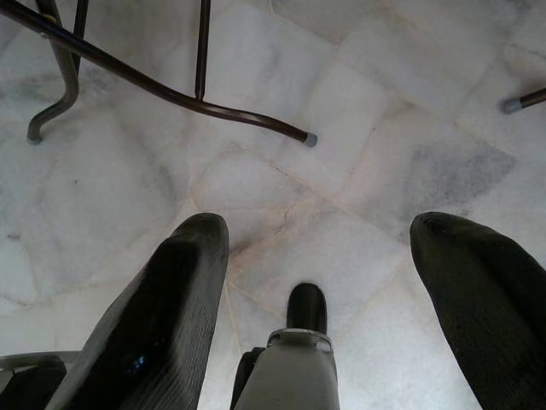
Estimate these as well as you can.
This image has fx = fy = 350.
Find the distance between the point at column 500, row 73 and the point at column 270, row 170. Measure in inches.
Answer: 19.4 inches
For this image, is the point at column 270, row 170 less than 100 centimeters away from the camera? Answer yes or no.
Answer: yes
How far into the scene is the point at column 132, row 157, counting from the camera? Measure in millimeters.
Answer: 752 millimeters
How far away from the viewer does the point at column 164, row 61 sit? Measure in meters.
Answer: 0.794 meters
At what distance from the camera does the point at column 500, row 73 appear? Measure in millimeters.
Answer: 675 millimeters
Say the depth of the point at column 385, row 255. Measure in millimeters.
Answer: 637 millimeters
